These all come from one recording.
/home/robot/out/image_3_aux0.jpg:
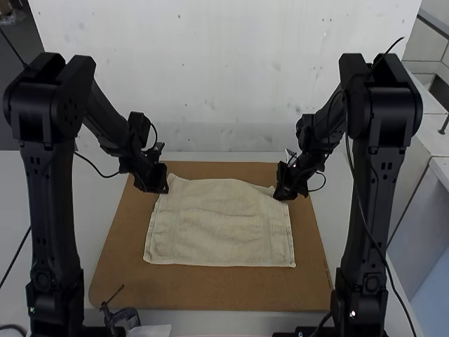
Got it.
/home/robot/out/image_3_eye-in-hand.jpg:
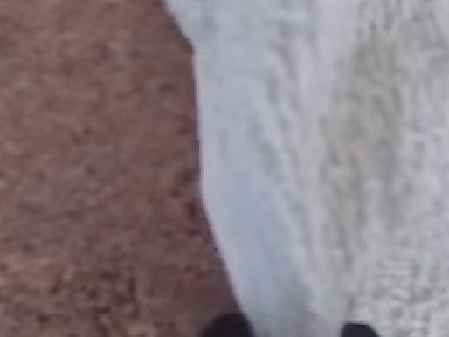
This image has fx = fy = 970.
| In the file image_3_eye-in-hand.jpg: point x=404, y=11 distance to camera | 4 inches |
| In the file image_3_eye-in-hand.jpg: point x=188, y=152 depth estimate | 4 inches |
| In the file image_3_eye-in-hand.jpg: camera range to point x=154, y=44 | 4 inches |
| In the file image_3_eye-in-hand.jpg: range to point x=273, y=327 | 4 inches |
